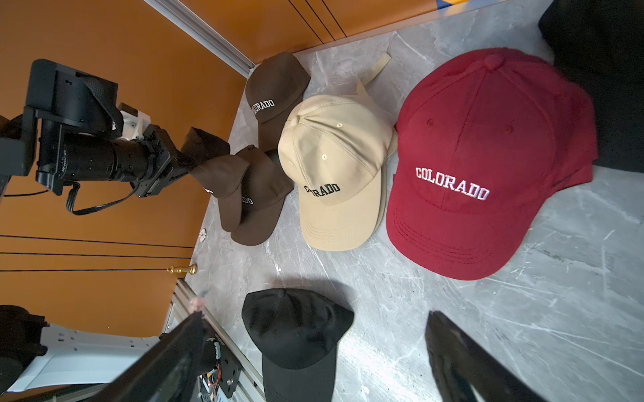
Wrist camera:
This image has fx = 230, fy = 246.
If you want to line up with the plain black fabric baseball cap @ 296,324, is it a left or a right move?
Left, as far as I can tell.

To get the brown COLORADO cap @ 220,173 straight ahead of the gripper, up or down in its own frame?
In the gripper frame, the vertical direction toward the brown COLORADO cap @ 220,173 is down.

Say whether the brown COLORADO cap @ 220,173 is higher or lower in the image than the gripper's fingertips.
In the image, the brown COLORADO cap @ 220,173 appears higher than the gripper's fingertips.

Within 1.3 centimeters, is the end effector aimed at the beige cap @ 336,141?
No.

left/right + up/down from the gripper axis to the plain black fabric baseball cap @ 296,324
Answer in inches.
Go 1.2 inches to the left and 9.4 inches down.

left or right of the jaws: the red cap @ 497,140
It's right for the red cap @ 497,140.

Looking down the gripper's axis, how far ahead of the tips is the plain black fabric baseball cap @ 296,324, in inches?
That'd be 6.7 inches.

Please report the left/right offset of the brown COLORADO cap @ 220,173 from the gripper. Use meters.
Just about 0.181 meters to the left.

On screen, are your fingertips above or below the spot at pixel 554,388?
In the image, the fingertips are above the spot at pixel 554,388.

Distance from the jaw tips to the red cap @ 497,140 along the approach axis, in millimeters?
About 152 millimeters, forward only.

